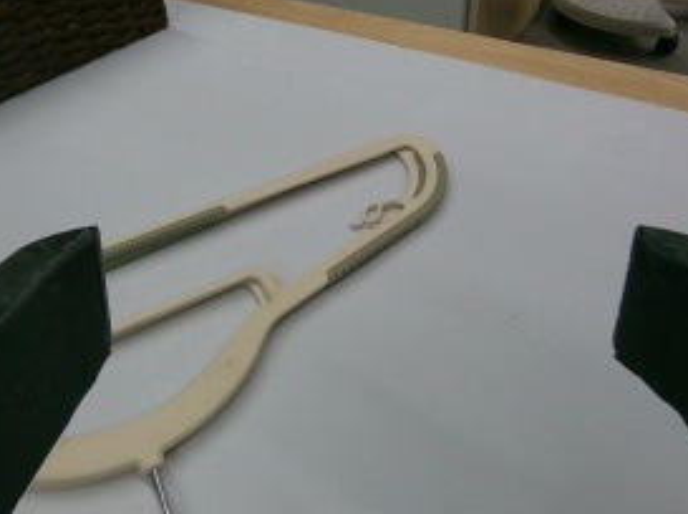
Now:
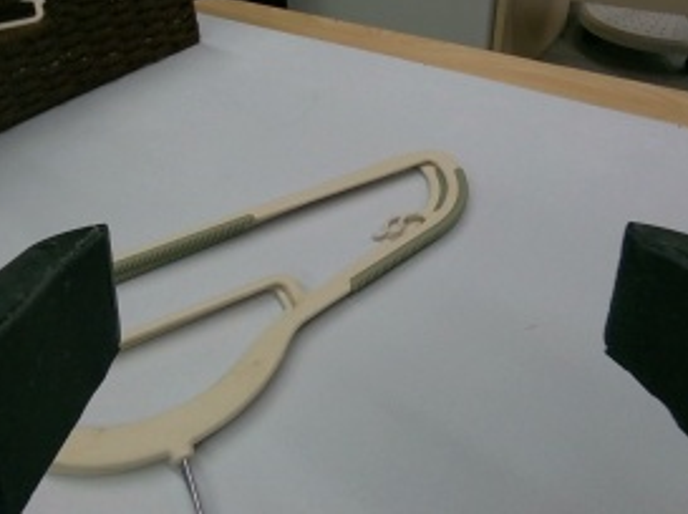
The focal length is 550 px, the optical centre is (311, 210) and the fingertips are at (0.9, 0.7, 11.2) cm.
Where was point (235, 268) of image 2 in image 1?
[207, 262]
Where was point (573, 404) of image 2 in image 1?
[561, 396]
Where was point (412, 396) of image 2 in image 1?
[394, 393]
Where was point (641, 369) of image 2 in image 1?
[652, 374]
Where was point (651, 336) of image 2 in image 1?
[662, 341]
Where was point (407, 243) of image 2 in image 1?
[385, 231]
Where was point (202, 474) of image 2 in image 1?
[173, 483]
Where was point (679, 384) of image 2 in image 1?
out of view
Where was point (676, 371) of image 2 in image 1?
out of view
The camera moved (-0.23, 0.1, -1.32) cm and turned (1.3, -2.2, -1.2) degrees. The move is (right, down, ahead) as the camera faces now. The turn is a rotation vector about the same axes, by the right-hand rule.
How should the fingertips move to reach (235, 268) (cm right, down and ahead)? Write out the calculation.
Match in image 1: (207, 262)
Lens distortion: small
Corrected for the turn = (207, 262) rotated by (-1.3, 2.2, 1.2) degrees = (227, 272)
Disparity in x = 227 - 235 = -8 px, too small to triangulate
Depth by eye: about 30.5 cm
Right of the camera = (x - centre x) * depth / focal length = (235 - 311) * 30.5 / 550 = -4.2 cm
Down from the camera = (y - centre y) * depth / focal length = (268 - 210) * 30.5 / 550 = 3.2 cm
Offset = (right, down, depth) - fingertips = (-4.2, 3.2, 30.5) - (0.9, 0.7, 11.2) = (-5.1, 2.5, 19.3) cm
Between the fingers? no
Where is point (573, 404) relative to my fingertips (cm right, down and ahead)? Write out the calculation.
Match in image 1: (561, 396)
Lens distortion: small
Corrected for the turn = (561, 396) rotated by (-1.3, 2.2, 1.2) degrees = (585, 419)
Disparity in y = 419 - 404 = 15 px
Pixels from centre = 419 - 210 = 209 px
Depth = (focal length * move down - pixels from centre * move ahead) / disparity = (550 * 0.1 - 209 * (-1.32)) / 15 = (55 - (-275.88)) / 15 = 330.88 / 15 = 22.1 cm
Right of the camera = (x - centre x) * depth / focal length = (573 - 311) * 22.1 / 550 = 10.5 cm
Down from the camera = (y - centre y) * depth / focal length = (404 - 210) * 22.1 / 550 = 7.8 cm
Offset = (right, down, depth) - fingertips = (10.5, 7.8, 22.1) - (0.9, 0.7, 11.2) = (9.6, 7.1, 10.9) cm
Between the fingers? no
